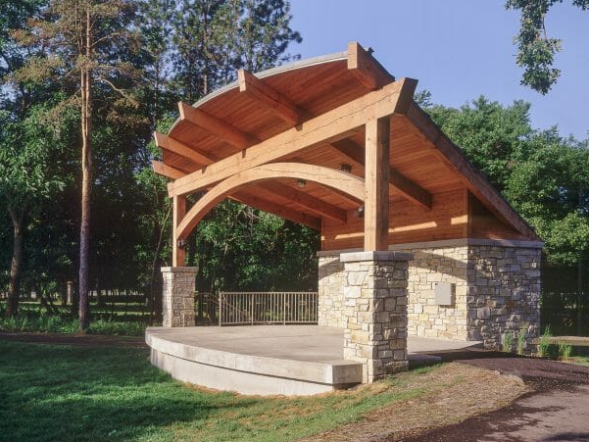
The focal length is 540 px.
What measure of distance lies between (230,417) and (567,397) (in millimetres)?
4095

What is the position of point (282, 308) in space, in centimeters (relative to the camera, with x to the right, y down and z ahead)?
(-35, 256, 1588)

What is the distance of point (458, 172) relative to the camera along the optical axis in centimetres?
975

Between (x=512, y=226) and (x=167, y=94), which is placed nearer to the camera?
(x=512, y=226)

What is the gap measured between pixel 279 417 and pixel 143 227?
56.4 feet

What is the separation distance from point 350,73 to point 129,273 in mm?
18047

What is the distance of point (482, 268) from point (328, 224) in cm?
587

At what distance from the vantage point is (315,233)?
20966 mm

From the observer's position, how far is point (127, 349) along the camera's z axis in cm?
1393

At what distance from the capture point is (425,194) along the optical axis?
11.5 metres

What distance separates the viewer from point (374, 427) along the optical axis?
533 cm

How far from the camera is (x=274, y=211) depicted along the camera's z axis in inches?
627

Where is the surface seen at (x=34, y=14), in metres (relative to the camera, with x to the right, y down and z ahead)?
(-10.23, -8.14, 21.34)

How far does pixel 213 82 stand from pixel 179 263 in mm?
11171

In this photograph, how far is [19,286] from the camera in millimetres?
20497

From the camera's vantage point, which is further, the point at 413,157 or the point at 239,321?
the point at 239,321

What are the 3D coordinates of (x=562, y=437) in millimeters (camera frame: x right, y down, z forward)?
(2317, 1876, 4674)

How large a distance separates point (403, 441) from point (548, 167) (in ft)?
58.6

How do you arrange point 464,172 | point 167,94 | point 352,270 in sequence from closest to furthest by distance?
point 352,270, point 464,172, point 167,94

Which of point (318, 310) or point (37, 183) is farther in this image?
point (37, 183)

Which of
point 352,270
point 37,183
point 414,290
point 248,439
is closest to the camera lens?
point 248,439

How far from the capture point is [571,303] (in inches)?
830

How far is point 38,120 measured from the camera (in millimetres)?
18698
